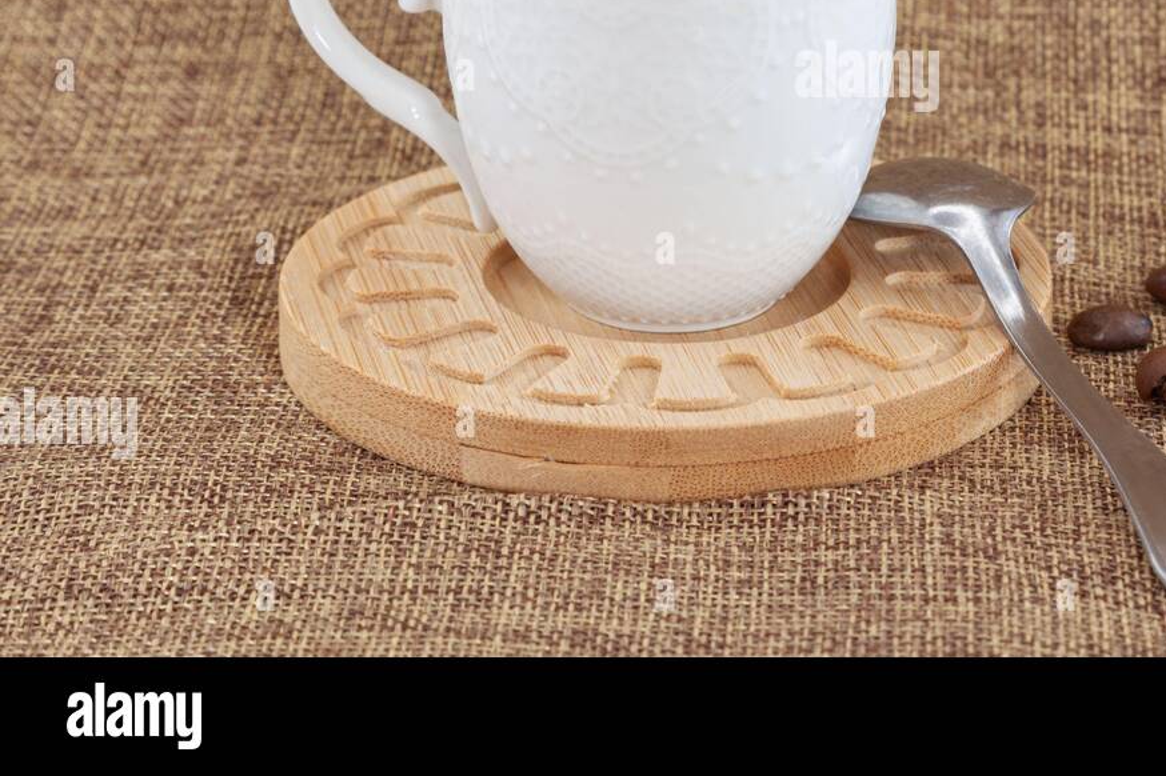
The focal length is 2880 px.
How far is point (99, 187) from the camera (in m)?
0.495
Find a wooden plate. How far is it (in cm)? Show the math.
Position in the image: (639, 399)
Endpoints: (279, 342), (1034, 383)
Size in pixels = √((1034 − 279)² + (383 − 342)²) = 756 px
Real size ≈ 10.5 cm
Distance = focal length × real size / size in pixels = 2880 × 10.5 / 756 = 40.0 cm
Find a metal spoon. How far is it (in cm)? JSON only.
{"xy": [1122, 448], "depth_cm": 38.8}
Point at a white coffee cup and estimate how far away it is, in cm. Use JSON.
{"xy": [634, 78], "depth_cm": 38.3}
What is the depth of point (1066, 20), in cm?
53.8
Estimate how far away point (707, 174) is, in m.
0.392
